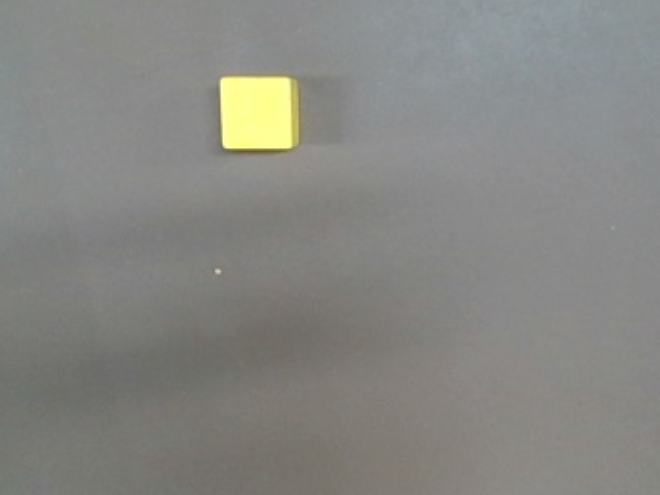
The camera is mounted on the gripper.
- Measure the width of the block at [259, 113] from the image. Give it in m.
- 0.055 m
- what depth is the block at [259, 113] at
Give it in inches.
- 20.0 in
